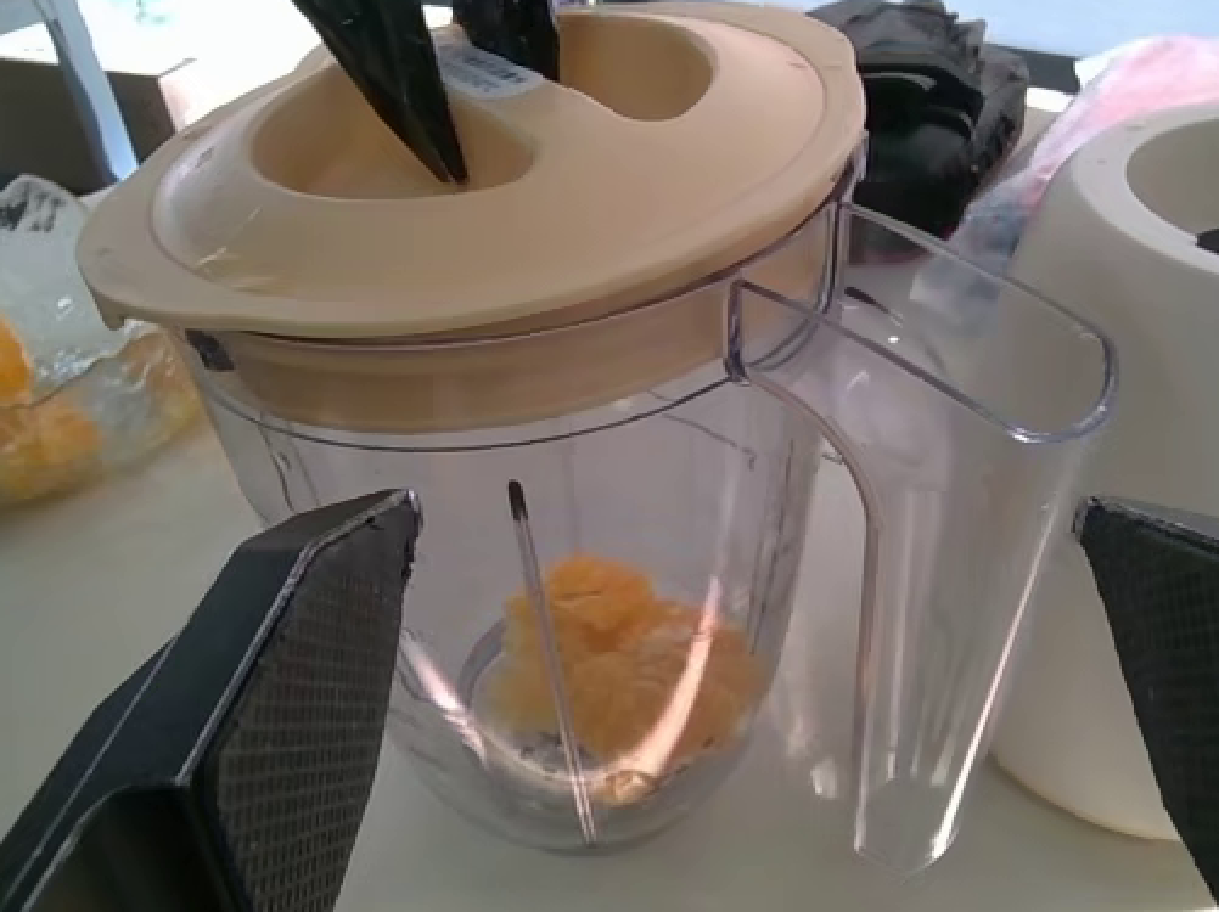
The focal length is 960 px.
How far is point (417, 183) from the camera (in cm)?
17.4
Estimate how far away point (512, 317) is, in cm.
11.5
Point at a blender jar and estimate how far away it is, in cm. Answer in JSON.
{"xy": [604, 346], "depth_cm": 12.3}
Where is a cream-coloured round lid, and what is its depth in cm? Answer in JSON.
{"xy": [697, 125], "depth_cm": 14.4}
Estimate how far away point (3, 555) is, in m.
0.368
